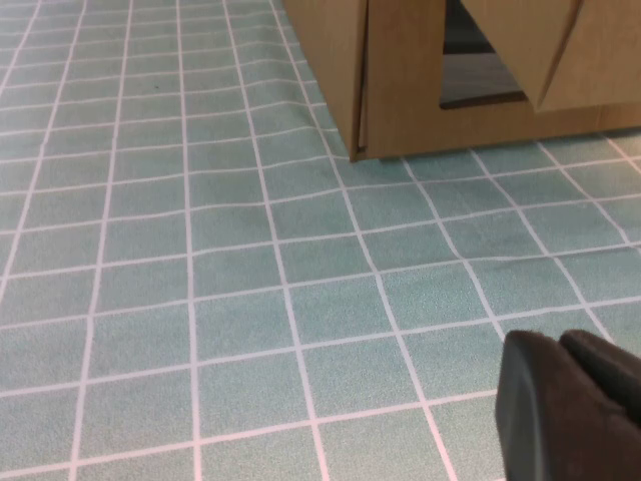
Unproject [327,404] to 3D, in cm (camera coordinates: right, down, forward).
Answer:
(0.5, 6.5, 25.5)

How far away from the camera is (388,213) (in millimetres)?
354

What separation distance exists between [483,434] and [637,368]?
0.16 meters

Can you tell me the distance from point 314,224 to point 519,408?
0.824ft

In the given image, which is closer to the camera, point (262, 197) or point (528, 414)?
point (528, 414)

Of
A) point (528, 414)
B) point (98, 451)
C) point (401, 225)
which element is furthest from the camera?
point (401, 225)

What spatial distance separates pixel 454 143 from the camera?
384 mm

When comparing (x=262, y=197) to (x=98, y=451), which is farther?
(x=262, y=197)

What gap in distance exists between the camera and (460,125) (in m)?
0.38

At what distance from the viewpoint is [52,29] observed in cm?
56.9

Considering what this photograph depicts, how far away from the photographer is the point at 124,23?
57.9 centimetres

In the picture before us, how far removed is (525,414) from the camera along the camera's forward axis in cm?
9.7

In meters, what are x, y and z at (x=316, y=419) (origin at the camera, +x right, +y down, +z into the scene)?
(0.001, 0.070, 0.249)

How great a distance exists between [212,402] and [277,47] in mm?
368

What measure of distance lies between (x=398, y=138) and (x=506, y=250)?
0.315 ft

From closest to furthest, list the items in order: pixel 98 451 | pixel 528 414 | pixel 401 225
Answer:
pixel 528 414
pixel 98 451
pixel 401 225

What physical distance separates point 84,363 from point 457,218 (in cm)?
21.1

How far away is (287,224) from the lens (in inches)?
13.66

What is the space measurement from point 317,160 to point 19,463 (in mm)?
244

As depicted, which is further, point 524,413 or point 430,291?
point 430,291

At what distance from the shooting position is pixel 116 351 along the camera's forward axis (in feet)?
0.91

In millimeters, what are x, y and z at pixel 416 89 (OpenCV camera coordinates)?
(59, -91, 350)

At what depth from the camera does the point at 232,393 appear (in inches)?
10.21
